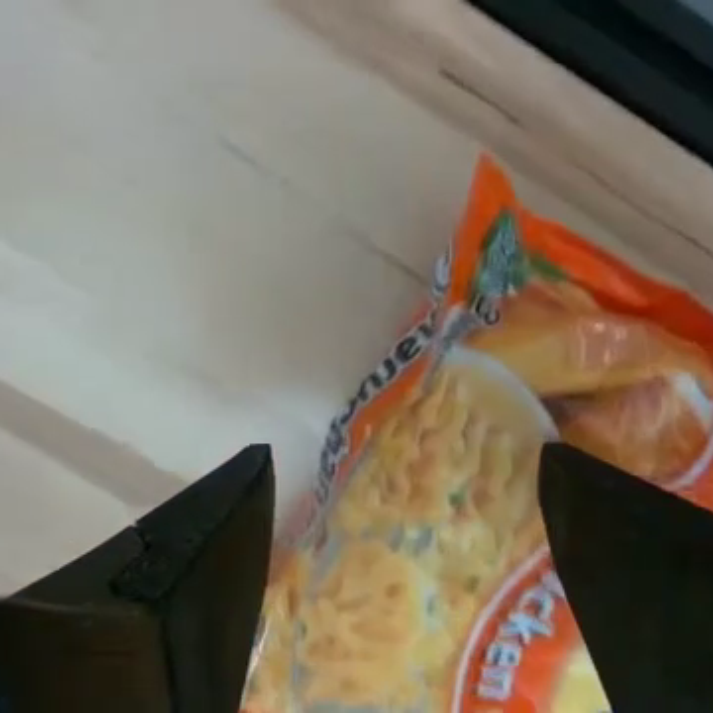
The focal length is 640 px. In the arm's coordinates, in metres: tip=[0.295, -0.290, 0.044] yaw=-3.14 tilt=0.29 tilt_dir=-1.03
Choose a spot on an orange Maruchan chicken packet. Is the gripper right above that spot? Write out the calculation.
Orange Maruchan chicken packet: at (454, 486)
Spot straight below the gripper: (415, 452)
Gap right in the picture: about 0.008 m
Gap up in the picture: about -0.006 m
Picture right, in the arm's axes = (cos(yaw), sin(yaw)) = (cos(-3.14), sin(-3.14)) = (-1.000, -0.002)
Picture up, in the arm's axes = (-sin(yaw), cos(yaw)) = (0.002, -1.000)
Move = gap right * picture right + gap up * picture up = 0.008 * (-1.000, -0.002) + (-0.006) * (0.002, -1.000) = (-0.008, 0.006) m
Goal = tip + move = (0.295, -0.290) + (-0.008, 0.006) = (0.287, -0.284) m
Distance to move = sqrt((-0.008)^2 + 0.006^2) = 0.010 m
Lined up (within 0.02 m)? 0.010 < 0.02, so yes
